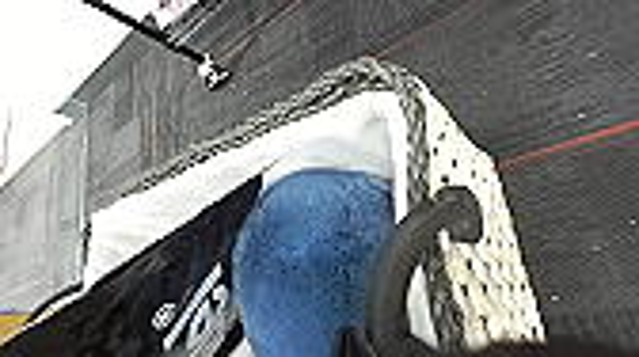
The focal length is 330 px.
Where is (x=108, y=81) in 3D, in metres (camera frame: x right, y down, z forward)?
(-0.922, -0.457, 1.509)

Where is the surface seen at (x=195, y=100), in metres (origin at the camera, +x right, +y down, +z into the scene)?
(-0.390, -0.276, 1.131)

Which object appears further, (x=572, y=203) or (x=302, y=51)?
(x=302, y=51)

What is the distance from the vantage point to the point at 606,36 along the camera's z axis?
0.51 metres

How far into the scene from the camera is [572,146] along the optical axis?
0.52m

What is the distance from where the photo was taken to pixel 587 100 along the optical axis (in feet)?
1.68

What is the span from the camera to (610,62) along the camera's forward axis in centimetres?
50.3

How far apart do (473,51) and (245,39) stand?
0.67 m

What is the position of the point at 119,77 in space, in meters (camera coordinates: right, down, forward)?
(-0.868, -0.473, 1.506)

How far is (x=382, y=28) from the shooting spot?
2.440 feet

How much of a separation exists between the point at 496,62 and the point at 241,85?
0.68 m

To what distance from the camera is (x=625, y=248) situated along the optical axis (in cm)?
46.4

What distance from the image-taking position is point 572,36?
53.7cm

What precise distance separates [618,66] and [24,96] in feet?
6.67

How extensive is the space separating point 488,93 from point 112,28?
52.84 inches

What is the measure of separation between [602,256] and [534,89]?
280mm

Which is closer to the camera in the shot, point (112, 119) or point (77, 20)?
point (77, 20)

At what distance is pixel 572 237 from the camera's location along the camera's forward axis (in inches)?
19.70

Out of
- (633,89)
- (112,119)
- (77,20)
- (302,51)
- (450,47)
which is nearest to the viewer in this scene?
(633,89)

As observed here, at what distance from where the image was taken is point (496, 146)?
57.8cm

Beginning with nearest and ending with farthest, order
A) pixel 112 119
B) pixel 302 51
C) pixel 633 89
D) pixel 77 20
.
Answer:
pixel 633 89
pixel 302 51
pixel 77 20
pixel 112 119

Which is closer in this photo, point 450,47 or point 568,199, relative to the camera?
point 568,199

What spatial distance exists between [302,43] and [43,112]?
1475mm
